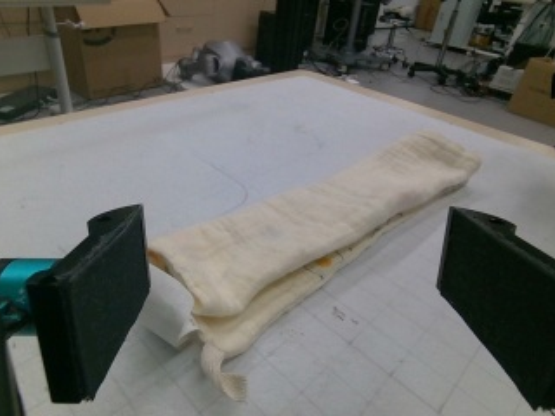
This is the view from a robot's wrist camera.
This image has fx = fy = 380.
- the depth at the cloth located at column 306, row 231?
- 23.7 centimeters
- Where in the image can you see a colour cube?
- No colour cube in view
